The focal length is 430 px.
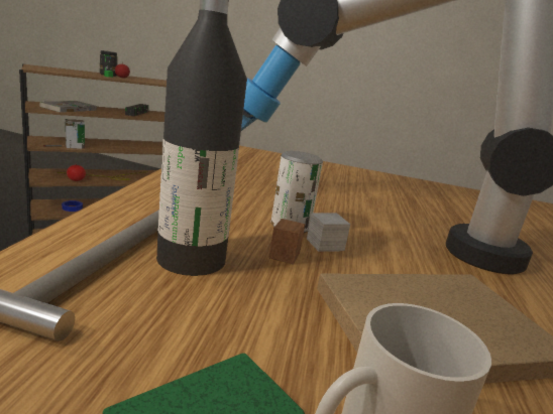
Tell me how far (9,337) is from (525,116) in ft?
2.218

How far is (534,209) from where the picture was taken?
106.5 cm

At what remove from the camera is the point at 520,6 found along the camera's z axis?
582 mm

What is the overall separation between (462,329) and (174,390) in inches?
8.00

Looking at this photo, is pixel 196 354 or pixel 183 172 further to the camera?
pixel 183 172

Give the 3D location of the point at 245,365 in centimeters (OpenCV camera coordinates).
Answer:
(-2.4, 12.2, 32.7)

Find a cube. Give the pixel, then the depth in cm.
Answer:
(328,232), 62.9 cm

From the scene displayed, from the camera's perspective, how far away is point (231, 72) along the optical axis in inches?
17.77

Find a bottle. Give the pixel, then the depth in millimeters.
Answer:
[201, 144], 462 millimeters

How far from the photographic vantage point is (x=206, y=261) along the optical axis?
1.693 feet

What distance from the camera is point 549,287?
0.637 m

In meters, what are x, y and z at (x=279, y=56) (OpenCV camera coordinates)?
(0.004, -0.251, 0.719)

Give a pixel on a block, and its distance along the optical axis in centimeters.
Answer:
[287,241], 57.6 centimeters

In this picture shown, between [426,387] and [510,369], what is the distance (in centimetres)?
22.2

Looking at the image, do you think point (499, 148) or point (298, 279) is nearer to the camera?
point (298, 279)

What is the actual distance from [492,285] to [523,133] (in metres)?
0.220

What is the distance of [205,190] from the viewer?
18.97 inches

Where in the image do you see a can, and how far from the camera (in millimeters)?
[297,187], 655 millimeters

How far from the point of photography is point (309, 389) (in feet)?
1.201

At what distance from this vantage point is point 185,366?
0.370 metres

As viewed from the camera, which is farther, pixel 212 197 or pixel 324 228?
pixel 324 228
